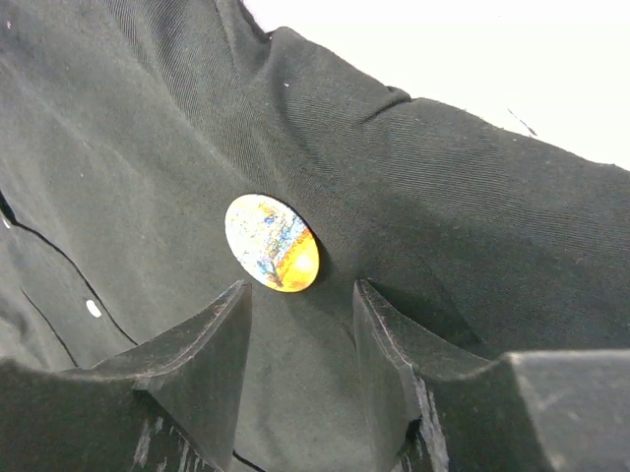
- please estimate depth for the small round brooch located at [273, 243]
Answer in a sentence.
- Looking through the camera, the small round brooch located at [273, 243] is about 15.7 centimeters away.
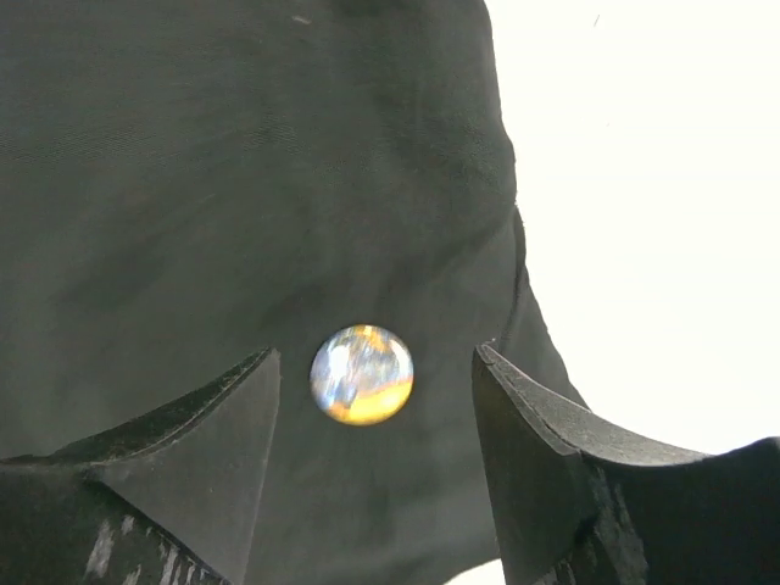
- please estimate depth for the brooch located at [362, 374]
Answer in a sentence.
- Looking through the camera, the brooch located at [362, 374] is about 21.9 centimeters away.
